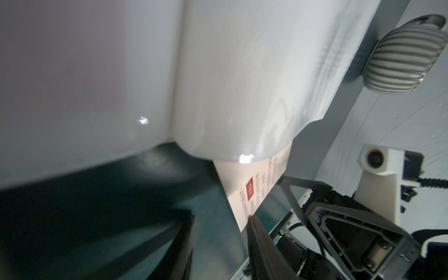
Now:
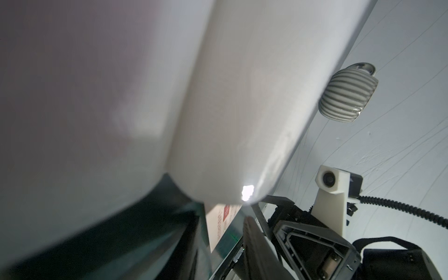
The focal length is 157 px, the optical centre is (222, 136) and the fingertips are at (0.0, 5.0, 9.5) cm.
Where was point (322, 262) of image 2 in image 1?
[367, 249]
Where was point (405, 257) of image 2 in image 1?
out of view
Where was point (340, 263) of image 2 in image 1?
[391, 251]
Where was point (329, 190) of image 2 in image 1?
[376, 171]
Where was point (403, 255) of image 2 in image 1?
out of view
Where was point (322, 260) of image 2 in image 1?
[367, 247]
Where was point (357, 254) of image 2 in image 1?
[415, 244]
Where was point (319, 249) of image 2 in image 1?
[363, 234]
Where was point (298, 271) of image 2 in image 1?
[337, 256]
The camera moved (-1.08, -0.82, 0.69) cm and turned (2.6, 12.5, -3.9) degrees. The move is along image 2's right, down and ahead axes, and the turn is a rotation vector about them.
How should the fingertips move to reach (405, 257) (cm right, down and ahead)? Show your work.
Match in image 1: out of view, so can't triangulate
Depth by eye ≈ 18.2 cm
Right of the camera ≈ 21.3 cm
Down from the camera ≈ 13.3 cm
From the fingertips = (right, down, depth) - fingertips = (21.3, 13.3, 18.2) - (0.0, 5.0, 9.5) = (21.3, 8.3, 8.7) cm
Would closing now pinch that exact spot? no
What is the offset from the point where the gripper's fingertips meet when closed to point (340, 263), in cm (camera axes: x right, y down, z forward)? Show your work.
Match in image 1: (391, 251)
Lens distortion: small
With the camera's turn undone = (391, 251) rotated by (-2.6, -12.5, 3.9) degrees = (328, 250)
Shift in y = 250 - 263 = -13 px
Pixels from centre = 250 - 136 = 114 px
Depth = (focal length · move down - pixels from centre · move ahead) / shift = (157 · (-0.82) - 114 · 0.69) / (-13) = (-128.74 - 78.66) / (-13) = -207.4 / (-13) = 16.0 cm
Right of the camera ≈ 12.1 cm
Down from the camera ≈ 12.2 cm
From the fingertips = (right, down, depth) - fingertips = (12.1, 12.2, 16.0) - (0.0, 5.0, 9.5) = (12.1, 7.2, 6.5) cm
Would closing now pinch that exact spot? no
